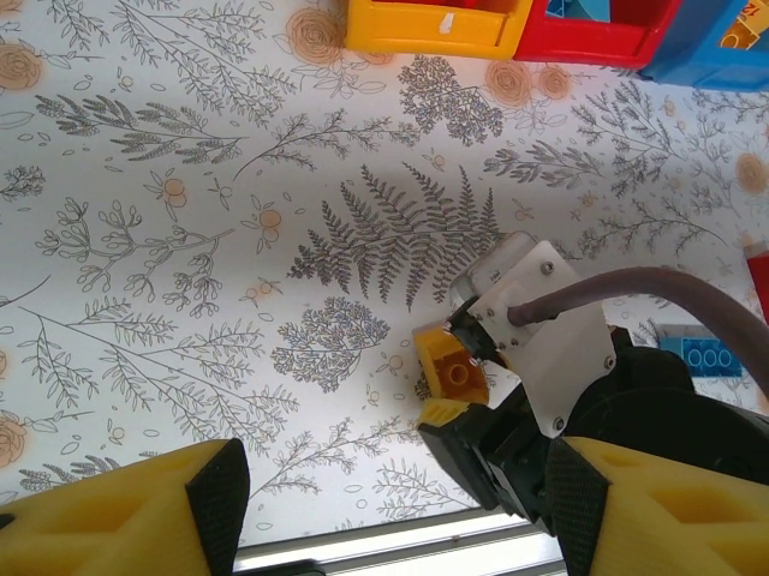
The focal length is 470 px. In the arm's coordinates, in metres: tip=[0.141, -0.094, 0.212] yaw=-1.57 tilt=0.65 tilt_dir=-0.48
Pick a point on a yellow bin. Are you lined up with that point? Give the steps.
Yellow bin: at (487, 30)
Spot straight below the gripper: (284, 382)
Offset right in the picture ≈ 0.122 m
Offset up in the picture ≈ 0.228 m
Picture right, in the arm's axes = (cos(yaw), sin(yaw)) = (cos(-1.57), sin(-1.57)) = (0.001, -1.000)
Picture up, in the arm's axes = (-sin(yaw), cos(yaw)) = (1.000, 0.001)
Move = offset right × picture right + offset up × picture up = 0.122 × (0.001, -1.000) + 0.228 × (1.000, 0.001) = (0.228, -0.122) m
New position = tip + move = (0.141, -0.094) + (0.228, -0.122) = (0.369, -0.216) m
Length of the move = √(0.228² + (-0.122)²) = 0.259 m
Lined up (within 0.02 m)? 0.259 ≥ 0.02, so no
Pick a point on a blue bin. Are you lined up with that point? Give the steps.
Blue bin: at (690, 59)
Spot straight below the gripper: (284, 382)
Offset right in the picture ≈ 0.282 m
Offset up in the picture ≈ 0.228 m
Picture right, in the arm's axes = (cos(yaw), sin(yaw)) = (cos(-1.57), sin(-1.57)) = (0.001, -1.000)
Picture up, in the arm's axes = (-sin(yaw), cos(yaw)) = (1.000, 0.001)
Move = offset right × picture right + offset up × picture up = 0.282 × (0.001, -1.000) + 0.228 × (1.000, 0.001) = (0.228, -0.282) m
New position = tip + move = (0.141, -0.094) + (0.228, -0.282) = (0.369, -0.376) m
Length of the move = √(0.228² + (-0.282)²) = 0.363 m
Lined up (within 0.02 m)? 0.363 ≥ 0.02, so no
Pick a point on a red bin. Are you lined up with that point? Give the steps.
Red bin: at (623, 42)
Spot straight below the gripper: (284, 382)
Offset right in the picture ≈ 0.236 m
Offset up in the picture ≈ 0.242 m
Picture right, in the arm's axes = (cos(yaw), sin(yaw)) = (cos(-1.57), sin(-1.57)) = (0.001, -1.000)
Picture up, in the arm's axes = (-sin(yaw), cos(yaw)) = (1.000, 0.001)
Move = offset right × picture right + offset up × picture up = 0.236 × (0.001, -1.000) + 0.242 × (1.000, 0.001) = (0.242, -0.236) m
New position = tip + move = (0.141, -0.094) + (0.242, -0.236) = (0.383, -0.330) m
Length of the move = √(0.242² + (-0.236)²) = 0.338 m
Lined up (within 0.02 m)? 0.338 ≥ 0.02, so no
